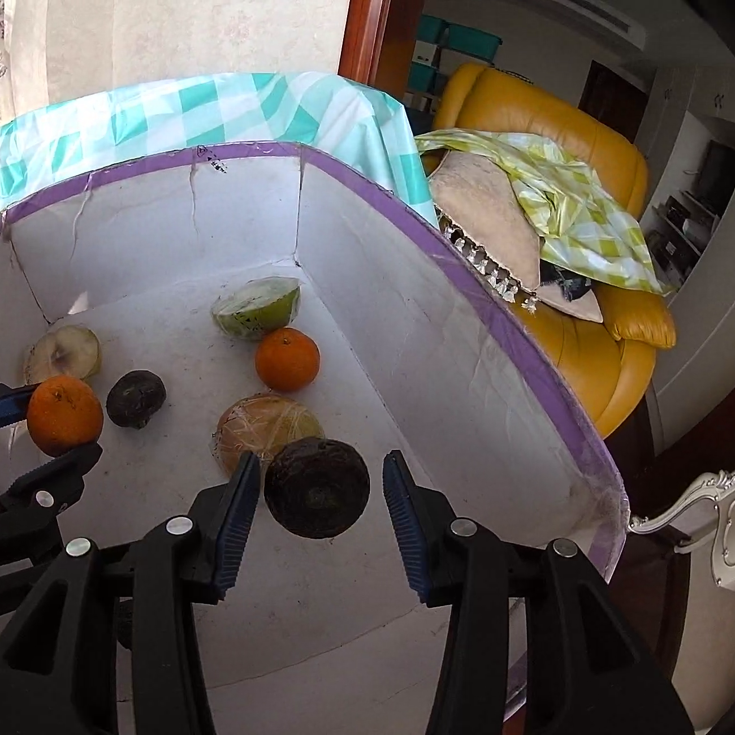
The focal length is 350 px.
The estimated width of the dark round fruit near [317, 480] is 3.4 centimeters.
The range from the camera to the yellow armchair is 61.6 centimeters.
